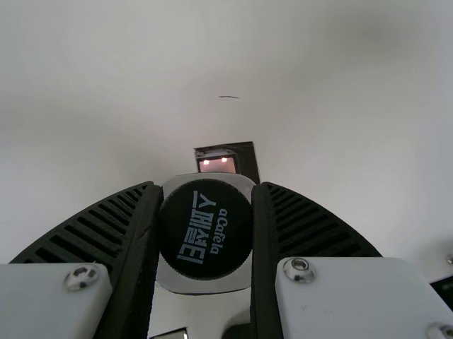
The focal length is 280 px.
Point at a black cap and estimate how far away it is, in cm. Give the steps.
Position in the image: (205, 222)
Edge pixels: (205, 179), (205, 279)
Apparent size = 279 − 179 = 100 px
Real size ≈ 3.8 cm
Distance from the camera = focal length × real size / apparent size = 280 × 3.8 / 100 = 10.6 cm
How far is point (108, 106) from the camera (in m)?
0.29
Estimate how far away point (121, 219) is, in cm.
9.7
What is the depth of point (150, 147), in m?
0.30
